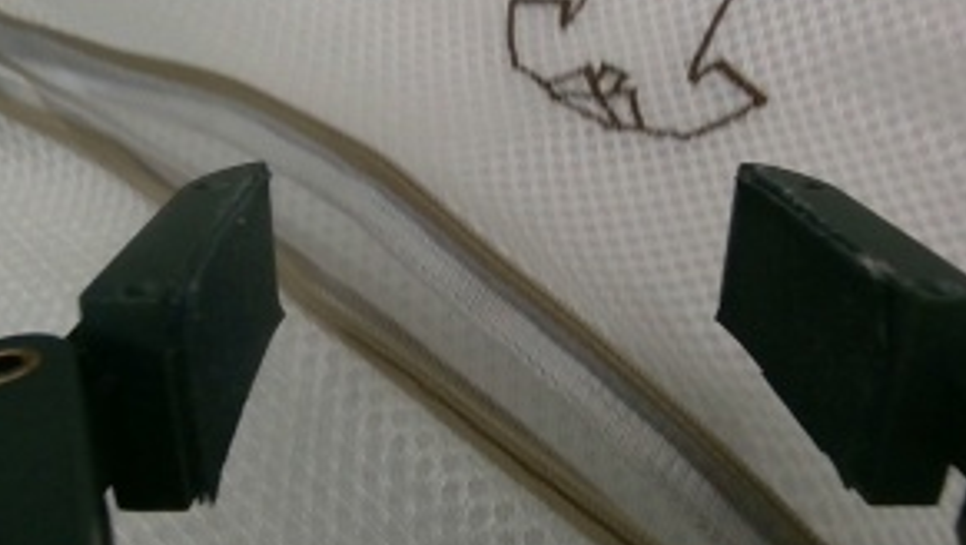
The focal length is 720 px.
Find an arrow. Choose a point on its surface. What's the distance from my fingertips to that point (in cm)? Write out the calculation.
Where the fingertips would meet: at (517, 231), depth ≈ 11.2 cm
Arrow: at (639, 24), depth ≈ 17.0 cm
Ahead = object depth − fingertip depth = 17.0 − 11.2 = 5.8 cm
Right of the fingertips ≈ 3.3 cm
Down from the fingertips ≈ -4.5 cm
Distance = √(ahead² + right² + down²) = √(5.8² + 3.3² + (-4.5)²) = 8.0 cm
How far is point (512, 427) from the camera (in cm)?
12.4
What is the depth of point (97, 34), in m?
0.177
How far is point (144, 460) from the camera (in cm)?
6.9
